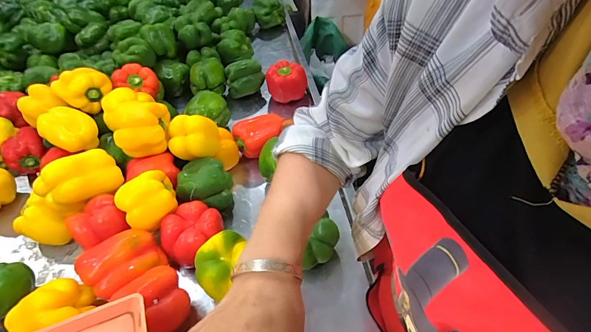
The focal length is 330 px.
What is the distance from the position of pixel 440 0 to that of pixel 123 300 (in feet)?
1.407

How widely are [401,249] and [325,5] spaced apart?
124.8 cm

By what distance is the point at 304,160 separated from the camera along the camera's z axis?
0.335 metres

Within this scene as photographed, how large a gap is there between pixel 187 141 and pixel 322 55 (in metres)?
0.869

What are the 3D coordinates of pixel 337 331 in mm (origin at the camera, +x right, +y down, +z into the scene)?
(60, 237, 471)

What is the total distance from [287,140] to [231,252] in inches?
8.22

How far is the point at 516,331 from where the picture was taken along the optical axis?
192 mm

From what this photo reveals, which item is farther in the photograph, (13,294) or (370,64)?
(13,294)

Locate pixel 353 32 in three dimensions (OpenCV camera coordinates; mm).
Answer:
(245, -567, 1399)

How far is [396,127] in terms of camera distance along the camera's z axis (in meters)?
0.276

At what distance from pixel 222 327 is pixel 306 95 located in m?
0.691

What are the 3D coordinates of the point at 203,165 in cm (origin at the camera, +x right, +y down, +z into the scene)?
(-16.3, -0.1, 58.0)

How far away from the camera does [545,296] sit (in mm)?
178

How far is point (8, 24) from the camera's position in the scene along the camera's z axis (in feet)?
3.348

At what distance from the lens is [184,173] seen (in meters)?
0.564

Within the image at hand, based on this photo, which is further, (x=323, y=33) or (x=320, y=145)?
(x=323, y=33)

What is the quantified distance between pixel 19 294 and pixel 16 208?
0.240 m

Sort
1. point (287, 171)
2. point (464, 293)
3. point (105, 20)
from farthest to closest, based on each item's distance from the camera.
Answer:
point (105, 20) > point (287, 171) > point (464, 293)

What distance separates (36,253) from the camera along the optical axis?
55.4 centimetres

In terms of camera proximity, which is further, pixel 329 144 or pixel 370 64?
pixel 329 144

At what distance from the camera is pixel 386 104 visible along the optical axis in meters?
0.278

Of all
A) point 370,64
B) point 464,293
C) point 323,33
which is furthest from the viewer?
point 323,33

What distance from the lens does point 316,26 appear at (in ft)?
4.016
